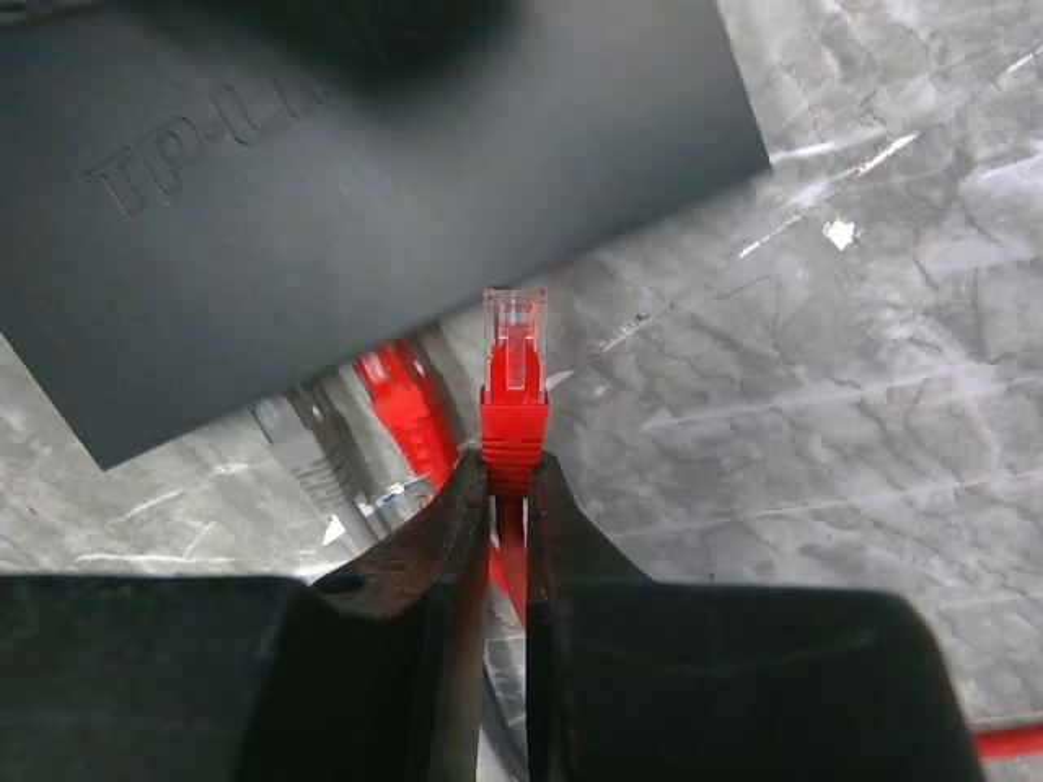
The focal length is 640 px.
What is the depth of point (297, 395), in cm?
15.3
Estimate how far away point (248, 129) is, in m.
0.117
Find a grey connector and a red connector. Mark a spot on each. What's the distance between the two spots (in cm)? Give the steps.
Grey connector: at (302, 424), depth ≈ 15.4 cm
Red connector: at (403, 390), depth ≈ 14.5 cm
Difference in the image plane ≈ 2.8 cm
Depth difference = 15.4 − 14.5 = 0.9 cm
Distance = √(difference in the image plane² + depth difference²) = √(2.8² + 0.9²) = 2.9 cm
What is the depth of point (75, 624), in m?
0.033
